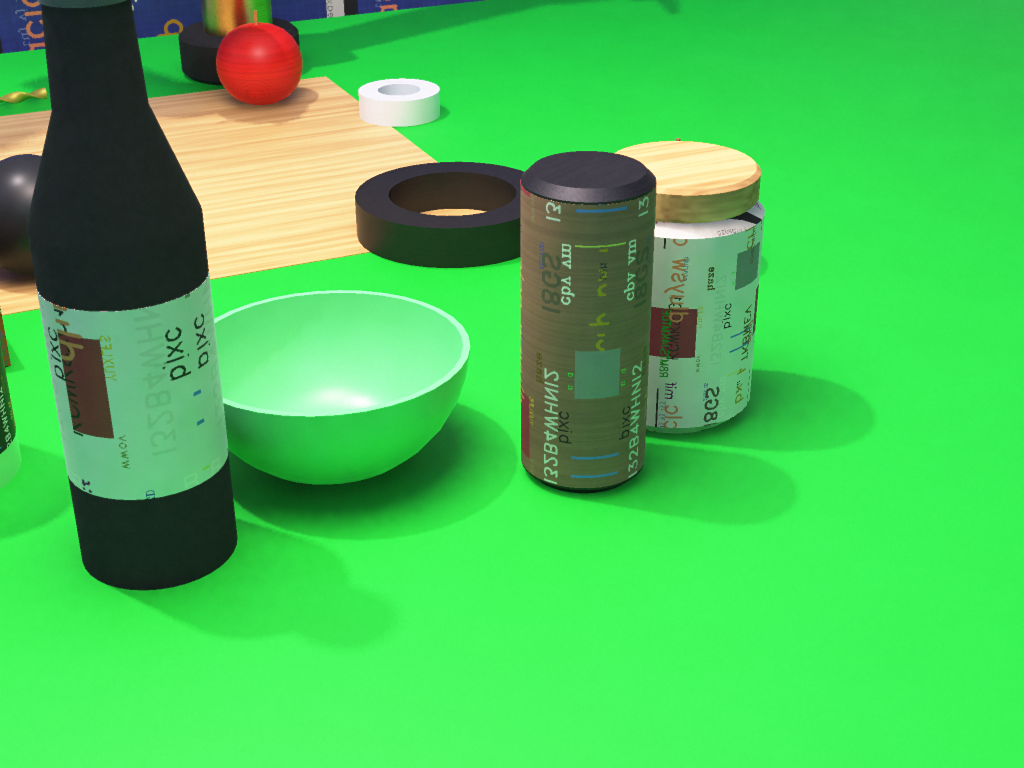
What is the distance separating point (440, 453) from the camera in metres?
0.637

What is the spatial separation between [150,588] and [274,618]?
52mm

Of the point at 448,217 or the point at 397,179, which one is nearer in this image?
the point at 448,217

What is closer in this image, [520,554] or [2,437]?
[520,554]

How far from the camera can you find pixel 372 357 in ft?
2.193

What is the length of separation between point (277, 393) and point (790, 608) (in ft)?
0.838

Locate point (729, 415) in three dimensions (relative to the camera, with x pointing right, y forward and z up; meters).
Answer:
(0.098, 0.651, -0.014)

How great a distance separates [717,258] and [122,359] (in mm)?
250

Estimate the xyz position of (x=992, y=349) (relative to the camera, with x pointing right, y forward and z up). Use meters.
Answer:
(0.241, 0.727, 0.017)

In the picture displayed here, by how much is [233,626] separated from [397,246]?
1.126 ft

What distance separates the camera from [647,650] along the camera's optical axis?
20.18 inches

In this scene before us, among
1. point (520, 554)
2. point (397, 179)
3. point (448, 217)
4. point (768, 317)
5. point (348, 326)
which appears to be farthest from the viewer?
point (397, 179)

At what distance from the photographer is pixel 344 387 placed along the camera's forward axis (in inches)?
26.28

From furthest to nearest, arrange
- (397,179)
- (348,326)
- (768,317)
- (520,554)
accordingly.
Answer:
(397,179) → (768,317) → (348,326) → (520,554)

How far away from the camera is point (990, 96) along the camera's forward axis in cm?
112.5

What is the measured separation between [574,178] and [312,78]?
2.192ft

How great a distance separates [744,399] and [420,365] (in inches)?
5.81

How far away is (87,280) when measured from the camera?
48.8 centimetres

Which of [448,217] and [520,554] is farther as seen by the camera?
[448,217]

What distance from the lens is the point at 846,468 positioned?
0.624 metres

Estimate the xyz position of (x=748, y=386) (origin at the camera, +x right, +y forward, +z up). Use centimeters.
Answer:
(10.7, 65.9, -0.1)

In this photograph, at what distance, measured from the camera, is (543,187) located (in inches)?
21.71

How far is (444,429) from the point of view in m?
0.656
